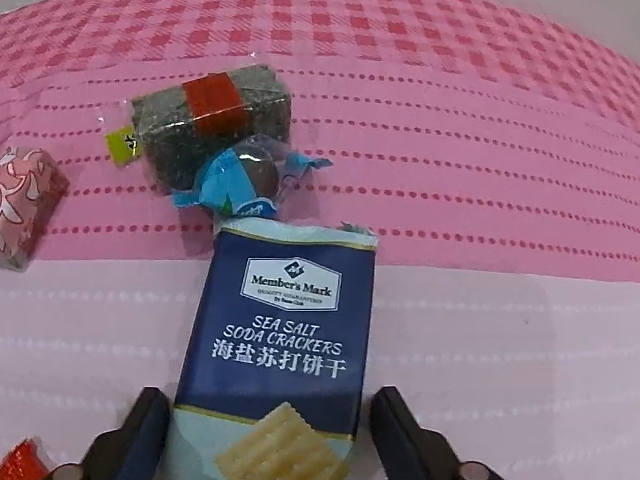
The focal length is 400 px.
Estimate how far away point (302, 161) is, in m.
0.13
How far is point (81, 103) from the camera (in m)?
0.19
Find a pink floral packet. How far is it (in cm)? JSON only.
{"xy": [14, 208], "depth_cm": 13.5}
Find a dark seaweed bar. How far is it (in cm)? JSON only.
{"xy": [219, 123], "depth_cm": 13.3}
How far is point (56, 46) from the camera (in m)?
0.22
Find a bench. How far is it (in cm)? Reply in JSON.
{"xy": [498, 305], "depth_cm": 13.6}
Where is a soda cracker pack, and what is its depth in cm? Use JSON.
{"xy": [277, 403], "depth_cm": 10.8}
